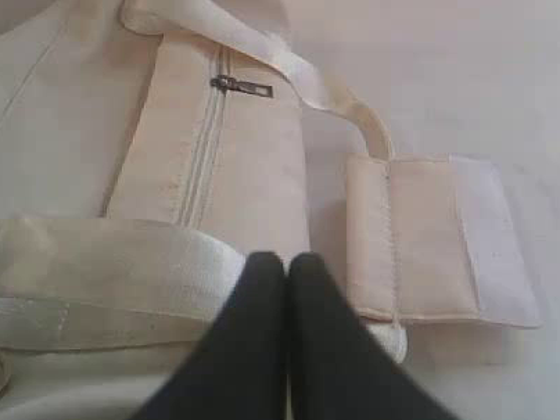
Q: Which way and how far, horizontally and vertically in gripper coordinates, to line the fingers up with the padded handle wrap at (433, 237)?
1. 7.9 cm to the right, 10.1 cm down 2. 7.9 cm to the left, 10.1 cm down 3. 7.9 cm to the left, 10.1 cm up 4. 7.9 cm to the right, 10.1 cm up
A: 1
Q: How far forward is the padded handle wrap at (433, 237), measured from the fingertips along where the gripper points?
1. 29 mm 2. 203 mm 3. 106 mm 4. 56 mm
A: 2
